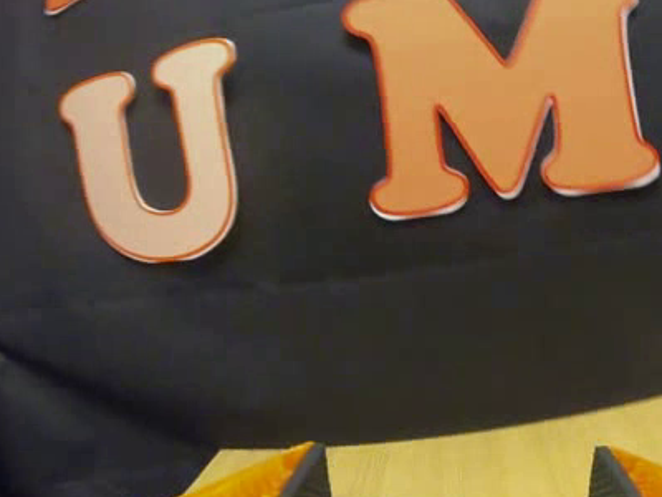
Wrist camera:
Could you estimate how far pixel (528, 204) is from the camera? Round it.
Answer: Around 64 centimeters.
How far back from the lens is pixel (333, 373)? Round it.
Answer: Around 77 centimeters.
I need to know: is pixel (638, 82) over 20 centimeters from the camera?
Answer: Yes.
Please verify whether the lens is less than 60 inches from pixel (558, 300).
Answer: Yes.
